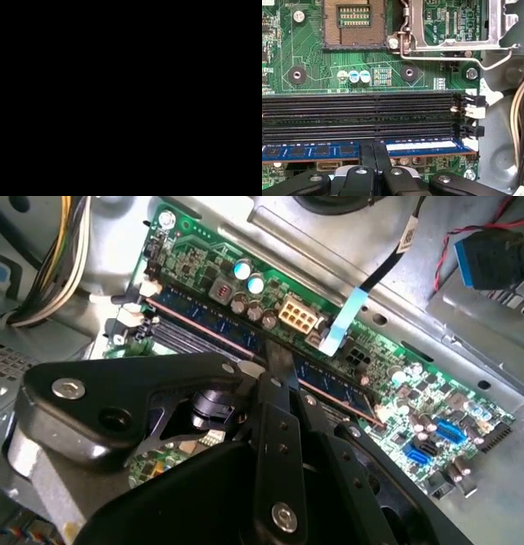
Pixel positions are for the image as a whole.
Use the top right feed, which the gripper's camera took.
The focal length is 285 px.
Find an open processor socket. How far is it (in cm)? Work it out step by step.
Position in the image: (353, 16)
Edge pixels: (324, 16), (385, 16)
Size in pixels = 385 − 324 = 61 px
Physical size ≈ 4.0 cm
Depth = focal length × physical size / size in pixels = 285 × 4.0 / 61 = 18.7 cm
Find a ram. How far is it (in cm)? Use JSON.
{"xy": [308, 150], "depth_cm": 17.7}
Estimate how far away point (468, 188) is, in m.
0.10
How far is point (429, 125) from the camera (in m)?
0.19
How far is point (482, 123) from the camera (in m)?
0.21
